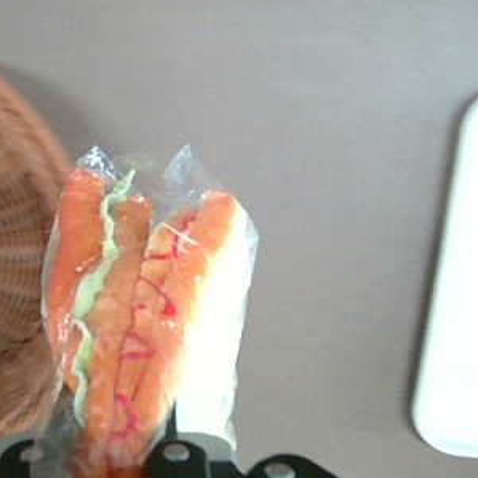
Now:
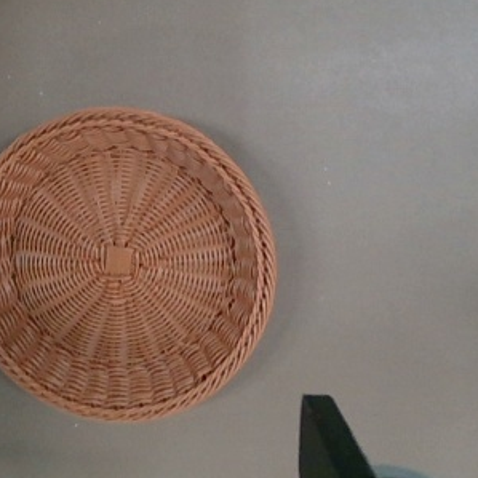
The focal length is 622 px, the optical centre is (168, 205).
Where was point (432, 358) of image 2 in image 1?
[307, 431]
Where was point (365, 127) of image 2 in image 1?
[253, 110]
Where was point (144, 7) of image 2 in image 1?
out of view
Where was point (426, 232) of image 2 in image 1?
[318, 264]
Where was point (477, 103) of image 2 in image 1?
[407, 97]
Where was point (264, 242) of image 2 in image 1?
hidden
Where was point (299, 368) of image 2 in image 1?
hidden
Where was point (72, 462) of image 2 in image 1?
out of view
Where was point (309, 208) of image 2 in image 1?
hidden
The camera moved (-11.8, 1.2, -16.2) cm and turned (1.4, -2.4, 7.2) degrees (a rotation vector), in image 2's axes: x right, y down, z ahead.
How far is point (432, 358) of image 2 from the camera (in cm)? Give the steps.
In image 1: (307, 431)
Lens distortion: small
Corrected for the turn = (307, 431) rotated by (-1.4, 2.4, -7.2) degrees = (365, 430)
Disparity in y = 430 - 358 = 72 px
Pixels from centre = 430 - 205 = 225 px
Depth = (focal length * move down - pixels from centre * move ahead) / disparity = (622 * 1.2 - 225 * (-16.2)) / 72 = (746.4 - (-3645)) / 72 = 4391.4 / 72 = 61.0 cm
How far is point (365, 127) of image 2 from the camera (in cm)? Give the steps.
In image 1: (253, 110)
Lens distortion: small
Corrected for the turn = (253, 110) rotated by (-1.4, 2.4, -7.2) degrees = (268, 113)
Disparity in x = 268 - 365 = -97 px
Pixels from centre = 268 - 168 = 100 px
Depth = (focal length * move right - pixels from centre * move ahead) / disparity = (622 * (-11.8) - 100 * (-16.2)) / (-97) = (-7339.6 - (-1620)) / (-97) = -5719.6 / (-97) = 59.0 cm
